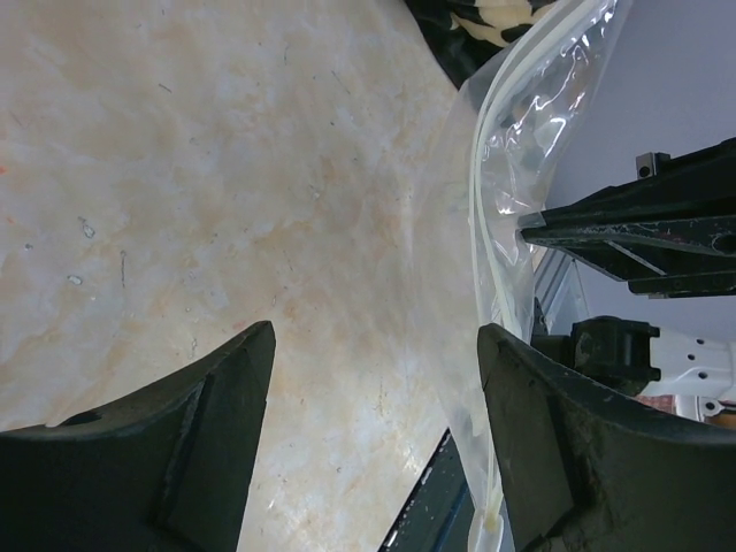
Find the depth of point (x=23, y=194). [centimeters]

Looks like 19.4 cm.

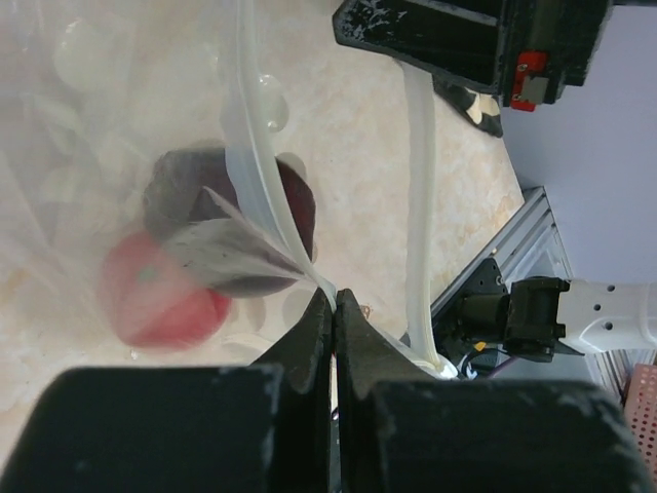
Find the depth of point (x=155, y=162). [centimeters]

Looks like 31.7 cm.

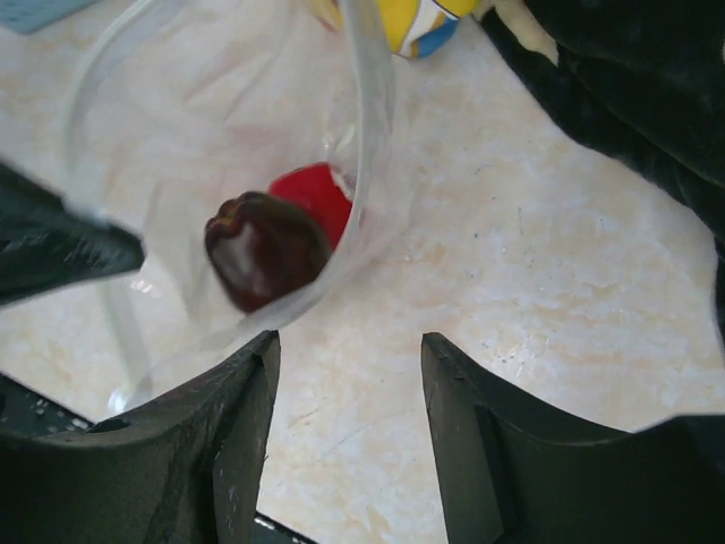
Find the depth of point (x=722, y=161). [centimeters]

Looks like 26.5 cm.

